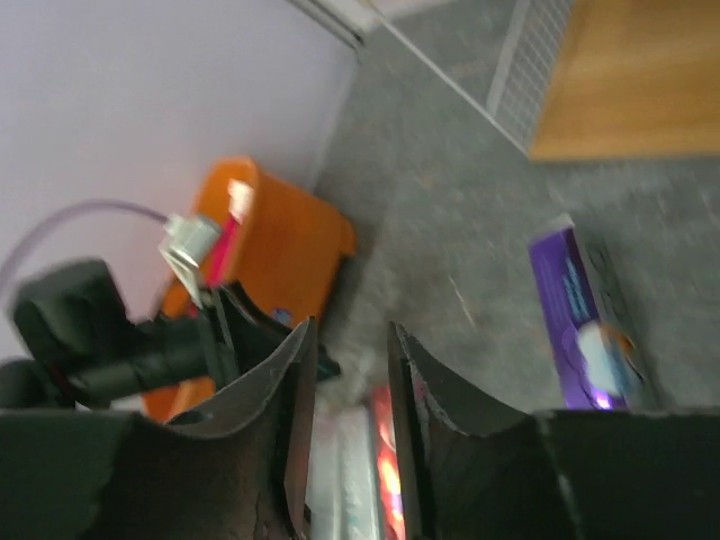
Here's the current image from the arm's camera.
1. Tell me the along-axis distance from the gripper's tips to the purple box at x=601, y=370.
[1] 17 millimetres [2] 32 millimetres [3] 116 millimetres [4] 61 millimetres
4
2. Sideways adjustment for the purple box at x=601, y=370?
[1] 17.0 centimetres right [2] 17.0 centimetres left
1
